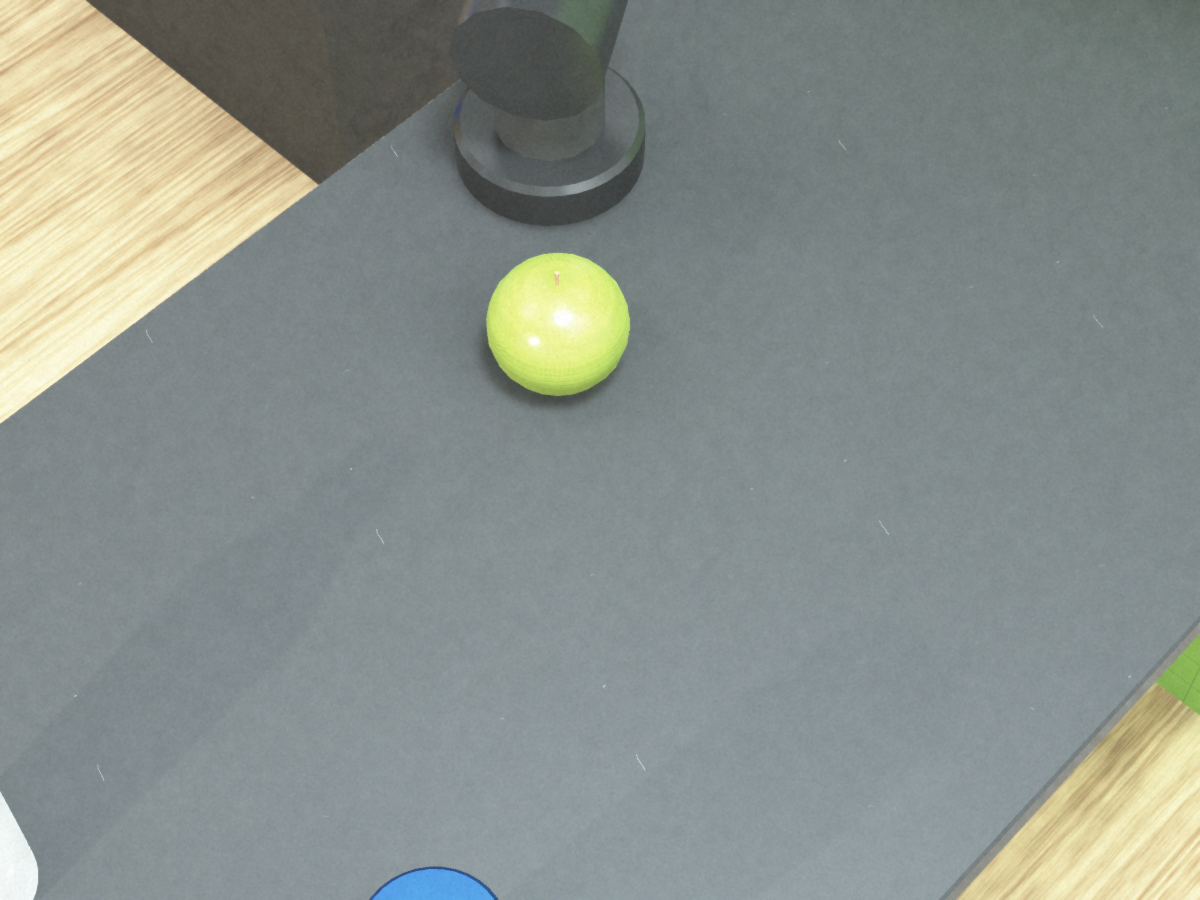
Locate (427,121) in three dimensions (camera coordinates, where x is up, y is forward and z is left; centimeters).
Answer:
(20.3, 136.0, 10.7)

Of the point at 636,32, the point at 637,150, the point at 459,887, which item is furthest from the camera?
the point at 636,32

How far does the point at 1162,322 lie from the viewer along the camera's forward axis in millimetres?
1277

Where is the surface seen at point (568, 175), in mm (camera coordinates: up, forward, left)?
(161, 1291, 18)

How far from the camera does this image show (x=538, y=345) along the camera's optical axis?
46.96 inches

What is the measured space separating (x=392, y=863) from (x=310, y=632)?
0.457 feet

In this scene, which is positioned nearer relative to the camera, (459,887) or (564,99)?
(459,887)

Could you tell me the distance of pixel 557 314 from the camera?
1.19 m

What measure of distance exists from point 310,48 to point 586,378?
110.5 centimetres

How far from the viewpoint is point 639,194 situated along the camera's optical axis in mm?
1328

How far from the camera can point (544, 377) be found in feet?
3.95

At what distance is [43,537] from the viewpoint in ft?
3.92

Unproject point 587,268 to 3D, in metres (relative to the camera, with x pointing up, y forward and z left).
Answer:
(0.100, 1.211, 0.007)

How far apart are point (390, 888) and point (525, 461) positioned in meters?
0.33

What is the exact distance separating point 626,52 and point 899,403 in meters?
0.31

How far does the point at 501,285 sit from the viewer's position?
47.83 inches

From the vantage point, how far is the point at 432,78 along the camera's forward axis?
7.754ft

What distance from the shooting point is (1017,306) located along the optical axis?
4.210 ft

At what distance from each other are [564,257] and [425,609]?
209mm

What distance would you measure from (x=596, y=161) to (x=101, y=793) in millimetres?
463

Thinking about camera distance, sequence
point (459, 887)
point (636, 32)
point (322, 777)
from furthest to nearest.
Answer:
point (636, 32) → point (322, 777) → point (459, 887)

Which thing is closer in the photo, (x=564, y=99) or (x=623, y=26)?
(x=564, y=99)
